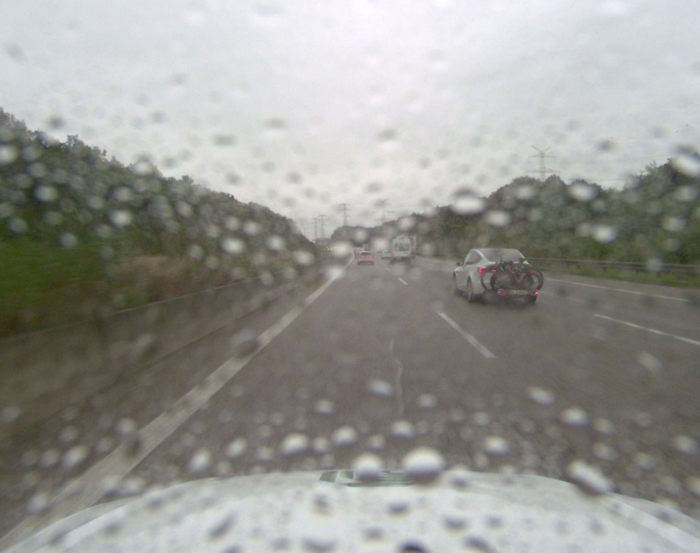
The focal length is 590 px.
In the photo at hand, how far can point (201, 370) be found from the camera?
25.6ft

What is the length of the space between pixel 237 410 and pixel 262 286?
37.5 feet

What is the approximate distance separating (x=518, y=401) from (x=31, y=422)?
4495 mm

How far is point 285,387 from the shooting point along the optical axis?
6.89 m

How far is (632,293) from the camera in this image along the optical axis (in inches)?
801

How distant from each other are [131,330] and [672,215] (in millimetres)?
44192

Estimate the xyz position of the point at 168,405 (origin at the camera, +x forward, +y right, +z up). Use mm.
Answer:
(6110, -1844, -1283)

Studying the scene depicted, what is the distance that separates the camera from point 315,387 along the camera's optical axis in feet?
22.3

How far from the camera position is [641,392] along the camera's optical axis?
6.35 meters

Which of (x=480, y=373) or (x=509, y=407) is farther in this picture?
(x=480, y=373)

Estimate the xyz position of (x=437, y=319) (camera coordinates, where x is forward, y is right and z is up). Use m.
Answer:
(13.43, 2.00, -0.93)

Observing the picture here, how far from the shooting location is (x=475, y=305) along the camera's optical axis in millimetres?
16563

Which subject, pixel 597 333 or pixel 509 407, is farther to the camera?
pixel 597 333

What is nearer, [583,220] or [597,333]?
[597,333]

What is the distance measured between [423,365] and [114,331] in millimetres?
3968

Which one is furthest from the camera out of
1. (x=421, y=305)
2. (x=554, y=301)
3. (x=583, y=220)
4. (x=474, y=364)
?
(x=583, y=220)

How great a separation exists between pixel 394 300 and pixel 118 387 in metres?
12.0

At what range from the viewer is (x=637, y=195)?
4752 cm

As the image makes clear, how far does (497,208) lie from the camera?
1495 centimetres

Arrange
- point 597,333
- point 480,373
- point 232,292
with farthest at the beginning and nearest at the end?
point 232,292 > point 597,333 > point 480,373

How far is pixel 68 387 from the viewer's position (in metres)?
5.93

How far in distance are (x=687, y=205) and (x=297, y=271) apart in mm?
31142

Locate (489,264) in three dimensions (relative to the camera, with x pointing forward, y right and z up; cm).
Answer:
(1563, 370, 32)
